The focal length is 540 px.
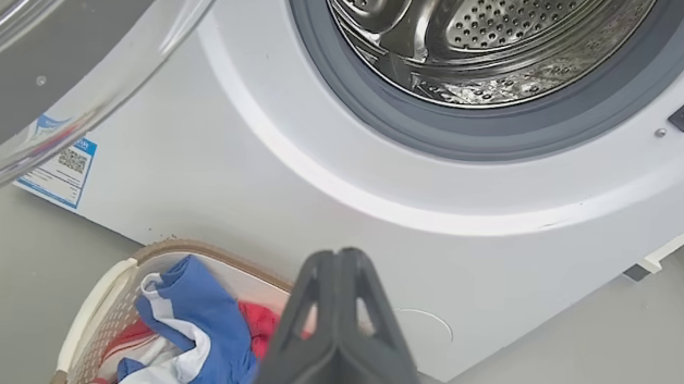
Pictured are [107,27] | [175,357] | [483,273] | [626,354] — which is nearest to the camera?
[107,27]

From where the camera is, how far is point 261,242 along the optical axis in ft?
1.957

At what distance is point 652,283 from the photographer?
1401 millimetres

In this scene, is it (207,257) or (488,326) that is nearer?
(207,257)

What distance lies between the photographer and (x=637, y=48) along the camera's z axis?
44.8 cm

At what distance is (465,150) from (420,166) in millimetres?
46

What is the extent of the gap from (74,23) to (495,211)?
407 mm

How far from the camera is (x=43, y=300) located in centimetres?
55.7

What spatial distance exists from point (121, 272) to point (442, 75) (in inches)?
23.19

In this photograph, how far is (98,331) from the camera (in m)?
0.448

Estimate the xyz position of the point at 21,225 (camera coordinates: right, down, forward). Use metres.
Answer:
(-0.359, 0.038, 0.601)

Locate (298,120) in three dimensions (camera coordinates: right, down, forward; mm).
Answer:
(-41, -67, 511)

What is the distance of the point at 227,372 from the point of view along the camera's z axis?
19.70 inches

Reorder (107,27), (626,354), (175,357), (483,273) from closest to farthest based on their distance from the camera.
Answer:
1. (107,27)
2. (175,357)
3. (483,273)
4. (626,354)

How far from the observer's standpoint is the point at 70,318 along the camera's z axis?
0.559m

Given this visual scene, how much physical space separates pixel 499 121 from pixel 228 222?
300 millimetres

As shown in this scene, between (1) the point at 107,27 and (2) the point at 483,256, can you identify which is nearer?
(1) the point at 107,27

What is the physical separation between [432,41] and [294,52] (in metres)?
0.444

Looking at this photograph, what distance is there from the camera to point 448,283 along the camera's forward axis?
59.9 centimetres

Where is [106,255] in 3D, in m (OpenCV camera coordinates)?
(-0.276, 0.074, 0.627)

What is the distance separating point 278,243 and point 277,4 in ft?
0.837

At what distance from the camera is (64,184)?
58.5 cm

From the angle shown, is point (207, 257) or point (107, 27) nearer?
point (107, 27)
